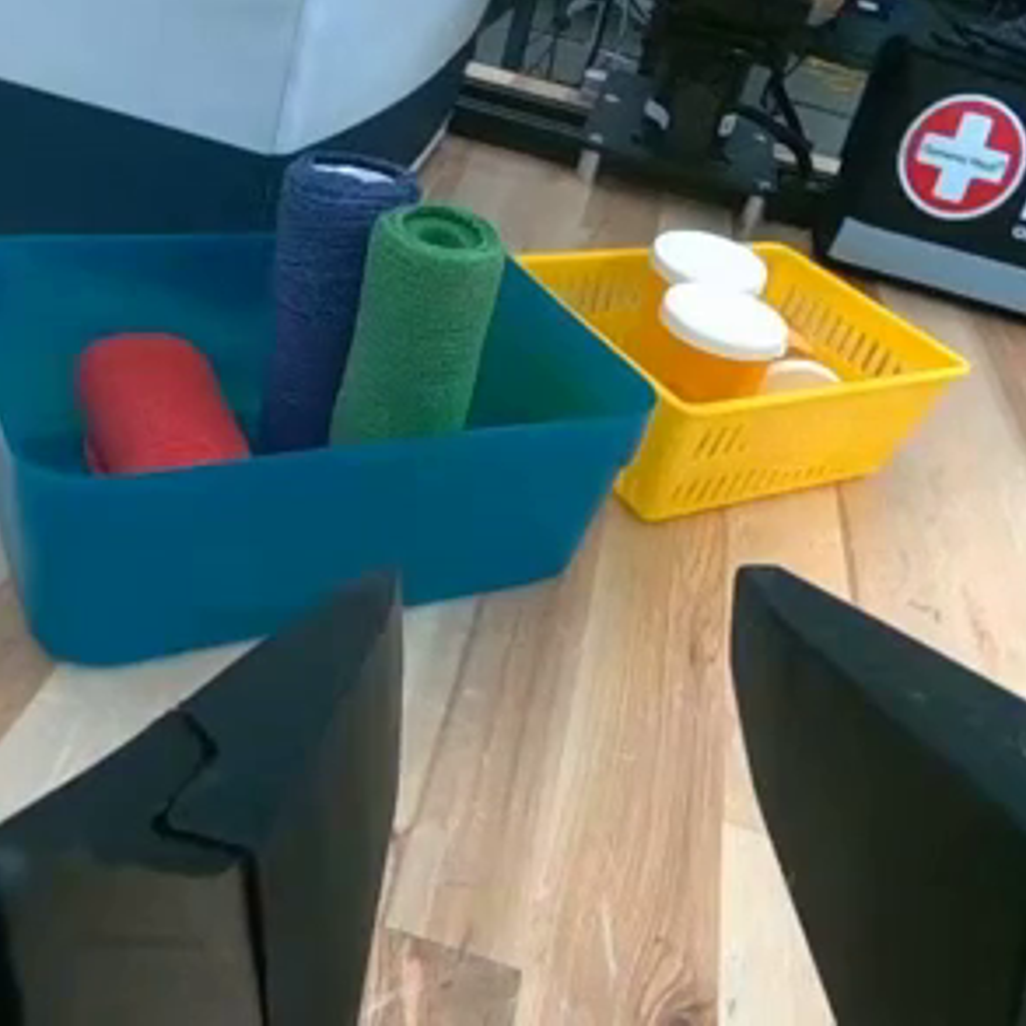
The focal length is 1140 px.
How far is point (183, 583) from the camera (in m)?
0.286
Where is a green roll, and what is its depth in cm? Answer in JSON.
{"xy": [418, 327], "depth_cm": 31.2}
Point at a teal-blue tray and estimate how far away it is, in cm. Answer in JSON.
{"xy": [299, 520], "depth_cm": 29.1}
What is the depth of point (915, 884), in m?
0.072
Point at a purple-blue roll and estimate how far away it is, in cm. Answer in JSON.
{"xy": [334, 285], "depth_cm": 33.8}
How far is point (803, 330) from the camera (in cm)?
49.9
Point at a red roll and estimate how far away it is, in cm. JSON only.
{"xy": [162, 404], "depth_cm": 33.5}
